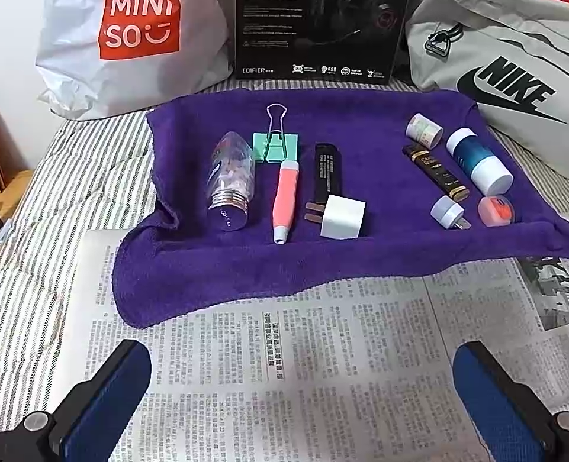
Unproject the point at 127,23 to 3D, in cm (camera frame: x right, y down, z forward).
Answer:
(-15.8, -20.6, 29.4)

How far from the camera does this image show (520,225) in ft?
0.827

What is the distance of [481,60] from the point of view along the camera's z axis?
1.199 feet

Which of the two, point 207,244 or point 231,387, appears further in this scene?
point 207,244

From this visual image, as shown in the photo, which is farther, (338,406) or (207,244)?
(207,244)

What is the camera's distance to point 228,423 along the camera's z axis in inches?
7.53

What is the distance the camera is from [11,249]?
26.8 centimetres

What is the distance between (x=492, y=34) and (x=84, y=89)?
0.501 metres

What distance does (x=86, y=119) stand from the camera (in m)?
0.390

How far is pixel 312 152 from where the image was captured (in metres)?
0.346

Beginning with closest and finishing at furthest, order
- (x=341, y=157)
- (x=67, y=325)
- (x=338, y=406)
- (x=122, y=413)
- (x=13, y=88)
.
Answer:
1. (x=122, y=413)
2. (x=338, y=406)
3. (x=67, y=325)
4. (x=341, y=157)
5. (x=13, y=88)

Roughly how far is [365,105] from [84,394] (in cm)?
37.7

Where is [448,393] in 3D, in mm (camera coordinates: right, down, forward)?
(107, 106, 204)

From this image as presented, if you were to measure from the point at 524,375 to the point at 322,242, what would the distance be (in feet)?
0.591

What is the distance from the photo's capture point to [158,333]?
22.8 centimetres

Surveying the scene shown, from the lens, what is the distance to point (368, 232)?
11.22 inches

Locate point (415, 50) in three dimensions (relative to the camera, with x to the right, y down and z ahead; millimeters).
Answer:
(172, -244, 422)

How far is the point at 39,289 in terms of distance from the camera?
0.800 feet

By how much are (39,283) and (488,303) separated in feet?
1.190

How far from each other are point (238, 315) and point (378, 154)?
0.212 m

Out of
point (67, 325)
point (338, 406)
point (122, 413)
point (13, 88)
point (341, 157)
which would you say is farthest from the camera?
point (13, 88)

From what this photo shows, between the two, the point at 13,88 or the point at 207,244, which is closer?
the point at 207,244

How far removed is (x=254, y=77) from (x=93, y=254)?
1.012ft
